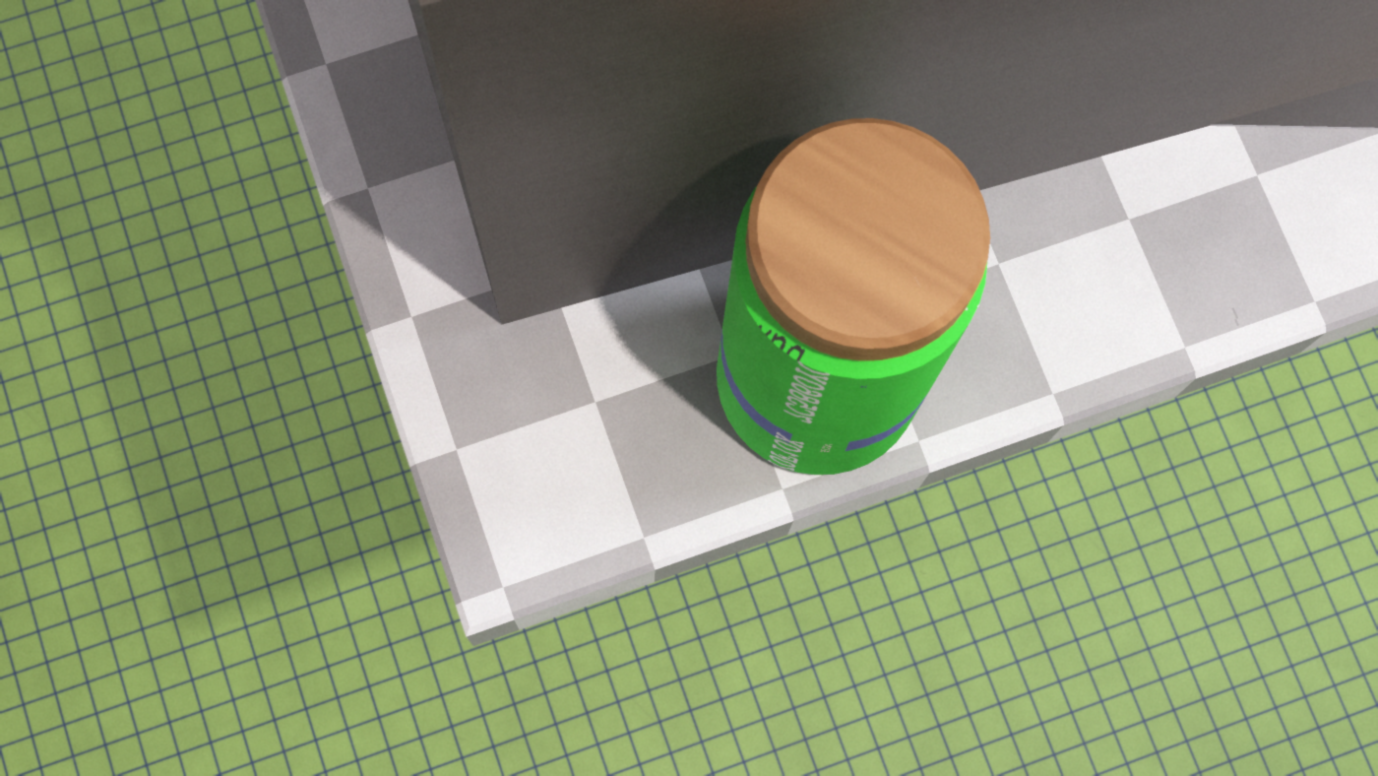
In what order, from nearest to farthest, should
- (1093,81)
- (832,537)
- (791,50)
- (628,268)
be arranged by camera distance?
(791,50)
(1093,81)
(628,268)
(832,537)

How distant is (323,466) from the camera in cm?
152.7

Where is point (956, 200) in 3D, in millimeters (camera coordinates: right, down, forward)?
(63, -44, 448)

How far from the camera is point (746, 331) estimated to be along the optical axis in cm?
47.6

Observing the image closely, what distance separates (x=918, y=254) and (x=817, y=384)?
0.148 feet

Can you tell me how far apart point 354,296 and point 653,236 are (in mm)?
102

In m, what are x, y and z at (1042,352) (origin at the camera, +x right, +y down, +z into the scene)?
(0.108, -0.011, 0.584)

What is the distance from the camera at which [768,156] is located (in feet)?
1.670

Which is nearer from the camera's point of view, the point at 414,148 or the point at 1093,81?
the point at 1093,81

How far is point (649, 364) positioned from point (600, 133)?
0.133 metres

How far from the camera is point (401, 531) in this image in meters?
1.515

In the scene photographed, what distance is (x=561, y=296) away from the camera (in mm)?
573

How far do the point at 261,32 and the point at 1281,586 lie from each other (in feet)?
3.134

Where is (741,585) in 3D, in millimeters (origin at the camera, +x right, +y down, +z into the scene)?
(42, 156, 1511)

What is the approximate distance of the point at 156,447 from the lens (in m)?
1.527

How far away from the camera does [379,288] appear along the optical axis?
0.584m

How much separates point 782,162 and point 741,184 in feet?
0.250

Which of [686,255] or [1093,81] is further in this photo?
[686,255]

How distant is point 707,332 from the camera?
22.97 inches

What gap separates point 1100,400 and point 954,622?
0.948 metres

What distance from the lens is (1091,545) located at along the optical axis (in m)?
1.526

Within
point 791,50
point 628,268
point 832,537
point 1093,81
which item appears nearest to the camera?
point 791,50
